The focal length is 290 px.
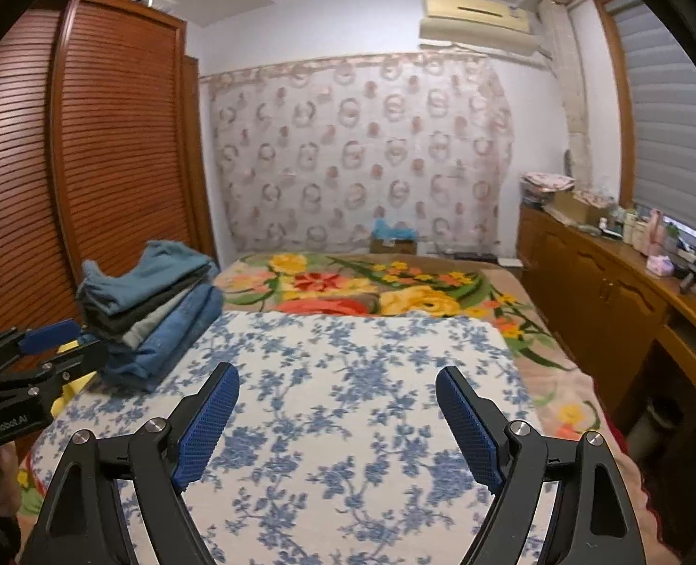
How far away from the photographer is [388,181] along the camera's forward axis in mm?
2009

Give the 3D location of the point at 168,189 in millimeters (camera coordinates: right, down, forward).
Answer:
(-801, -422, 1076)

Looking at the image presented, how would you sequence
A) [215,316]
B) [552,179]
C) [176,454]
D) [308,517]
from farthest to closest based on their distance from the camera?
[552,179] → [215,316] → [308,517] → [176,454]

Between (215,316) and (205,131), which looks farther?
(205,131)

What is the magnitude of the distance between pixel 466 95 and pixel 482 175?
1.994ft

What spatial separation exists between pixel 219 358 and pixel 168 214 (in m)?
1.004

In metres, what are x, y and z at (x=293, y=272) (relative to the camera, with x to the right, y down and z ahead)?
(-0.265, -0.050, 1.394)

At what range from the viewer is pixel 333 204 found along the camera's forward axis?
212.4cm

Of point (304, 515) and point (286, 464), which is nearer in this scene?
point (304, 515)

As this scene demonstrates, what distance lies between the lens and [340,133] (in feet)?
6.217

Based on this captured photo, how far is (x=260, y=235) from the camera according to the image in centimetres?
229.1

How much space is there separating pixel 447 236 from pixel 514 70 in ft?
4.852

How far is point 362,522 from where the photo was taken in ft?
0.637

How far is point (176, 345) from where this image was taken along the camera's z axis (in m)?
0.383

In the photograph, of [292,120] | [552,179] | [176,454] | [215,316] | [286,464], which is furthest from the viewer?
[292,120]

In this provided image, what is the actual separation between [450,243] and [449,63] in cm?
137.9

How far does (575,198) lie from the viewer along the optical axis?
126.4 centimetres

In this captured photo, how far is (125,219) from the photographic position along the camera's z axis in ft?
2.732

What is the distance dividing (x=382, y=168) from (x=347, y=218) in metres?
0.463

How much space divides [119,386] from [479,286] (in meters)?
1.295

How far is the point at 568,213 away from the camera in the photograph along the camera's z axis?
52.84 inches

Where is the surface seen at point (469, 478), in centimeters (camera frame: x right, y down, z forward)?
(12.5, 19.5, 22.4)

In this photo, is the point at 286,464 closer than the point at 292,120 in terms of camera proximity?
Yes
